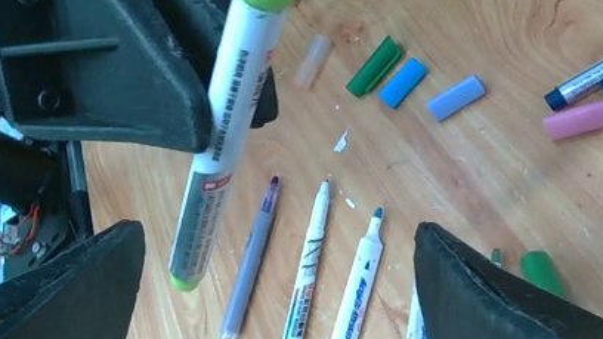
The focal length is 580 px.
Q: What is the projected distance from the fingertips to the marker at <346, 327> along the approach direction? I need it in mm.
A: 42 millimeters along the approach axis.
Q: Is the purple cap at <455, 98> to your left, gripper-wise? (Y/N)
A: N.
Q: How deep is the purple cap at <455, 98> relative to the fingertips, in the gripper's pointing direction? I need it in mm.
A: 143 millimeters from the fingertips.
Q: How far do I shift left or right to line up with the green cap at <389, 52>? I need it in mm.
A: Roughly 60 millimeters right for the green cap at <389, 52>.
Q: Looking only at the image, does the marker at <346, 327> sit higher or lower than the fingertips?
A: The marker at <346, 327> is lower in the image.
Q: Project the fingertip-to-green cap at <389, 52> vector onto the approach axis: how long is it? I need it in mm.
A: 196 millimeters along the approach axis.
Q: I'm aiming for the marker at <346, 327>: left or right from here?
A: Right!
